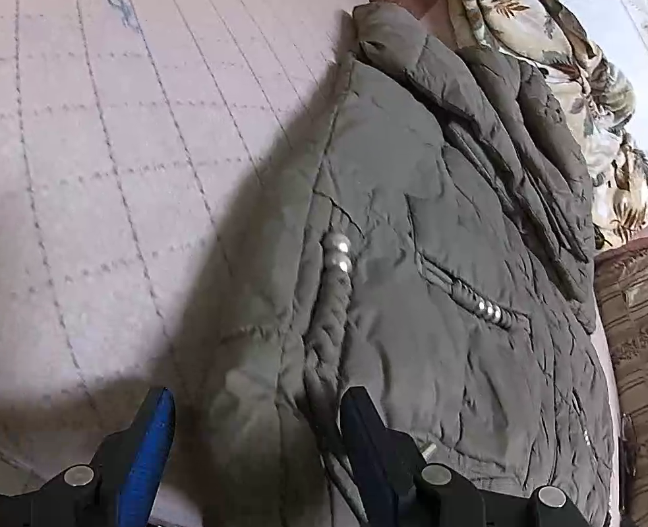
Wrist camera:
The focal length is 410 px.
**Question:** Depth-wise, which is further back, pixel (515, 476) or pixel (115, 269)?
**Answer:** It would be pixel (515, 476).

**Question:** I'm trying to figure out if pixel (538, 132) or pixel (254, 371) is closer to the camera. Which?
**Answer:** That's pixel (254, 371).

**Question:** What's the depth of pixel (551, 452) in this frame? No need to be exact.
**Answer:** Estimated at 237 millimetres.

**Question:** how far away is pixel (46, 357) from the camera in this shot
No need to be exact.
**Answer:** Looks like 99 millimetres.

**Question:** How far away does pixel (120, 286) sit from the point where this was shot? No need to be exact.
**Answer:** That's 124 millimetres.

